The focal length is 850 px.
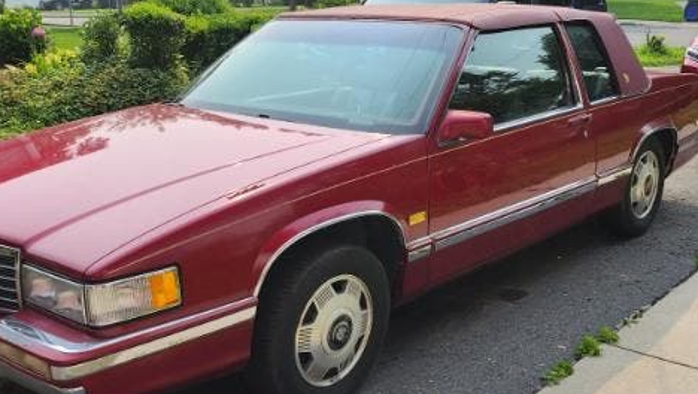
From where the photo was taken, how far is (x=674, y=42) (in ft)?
65.5

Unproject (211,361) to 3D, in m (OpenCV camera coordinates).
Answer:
(-0.48, 0.57, 2.98)

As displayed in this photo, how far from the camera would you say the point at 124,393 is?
2787 mm

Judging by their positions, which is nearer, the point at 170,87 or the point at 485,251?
the point at 485,251

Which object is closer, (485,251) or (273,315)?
(273,315)

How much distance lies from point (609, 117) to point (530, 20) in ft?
2.69

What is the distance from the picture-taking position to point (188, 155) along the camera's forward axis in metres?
3.49

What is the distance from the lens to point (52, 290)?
2805 millimetres

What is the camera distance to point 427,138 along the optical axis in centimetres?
373

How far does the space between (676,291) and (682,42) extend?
16.9 meters

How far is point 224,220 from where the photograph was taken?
2949 mm

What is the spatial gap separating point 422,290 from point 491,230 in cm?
51

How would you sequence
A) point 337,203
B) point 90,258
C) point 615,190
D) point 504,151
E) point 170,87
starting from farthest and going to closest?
point 170,87 → point 615,190 → point 504,151 → point 337,203 → point 90,258

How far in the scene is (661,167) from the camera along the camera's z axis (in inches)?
231

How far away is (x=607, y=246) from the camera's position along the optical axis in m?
5.58

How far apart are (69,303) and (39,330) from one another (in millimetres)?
132

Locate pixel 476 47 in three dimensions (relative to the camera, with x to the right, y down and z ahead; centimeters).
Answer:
(63, -74, 419)

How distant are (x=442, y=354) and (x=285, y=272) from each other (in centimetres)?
118

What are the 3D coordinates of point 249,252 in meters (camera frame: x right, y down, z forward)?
(-0.35, 0.20, 3.02)

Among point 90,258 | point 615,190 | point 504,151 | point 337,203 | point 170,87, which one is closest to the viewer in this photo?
point 90,258

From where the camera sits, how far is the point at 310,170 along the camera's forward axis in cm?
329

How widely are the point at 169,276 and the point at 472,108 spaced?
6.03 feet
